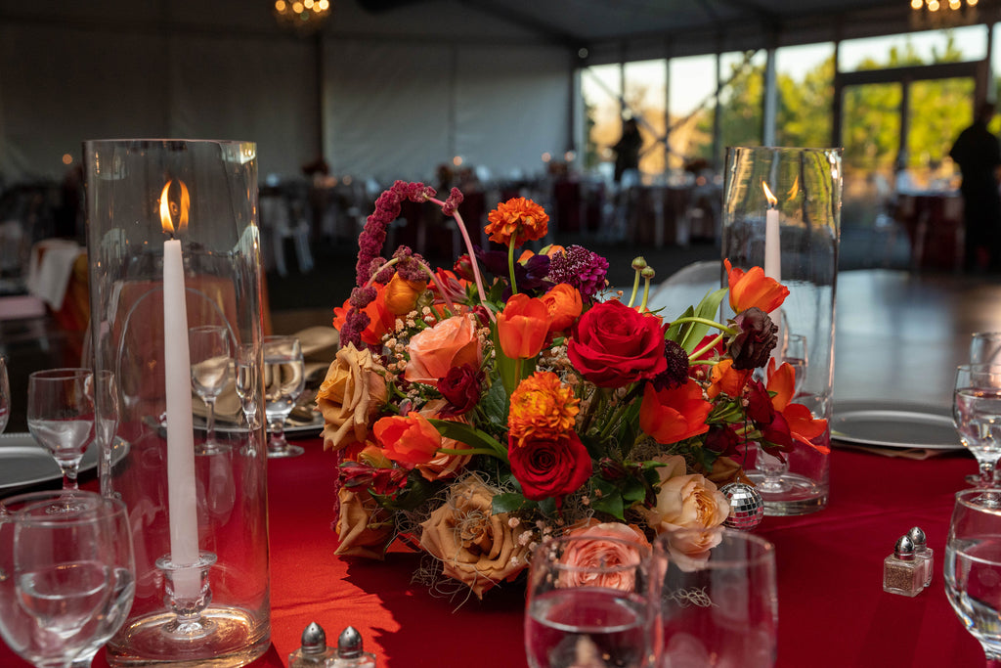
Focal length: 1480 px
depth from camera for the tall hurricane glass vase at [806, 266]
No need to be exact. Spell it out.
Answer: six feet
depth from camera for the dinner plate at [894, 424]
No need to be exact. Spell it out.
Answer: seven feet
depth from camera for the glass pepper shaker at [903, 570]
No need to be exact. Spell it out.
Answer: five feet
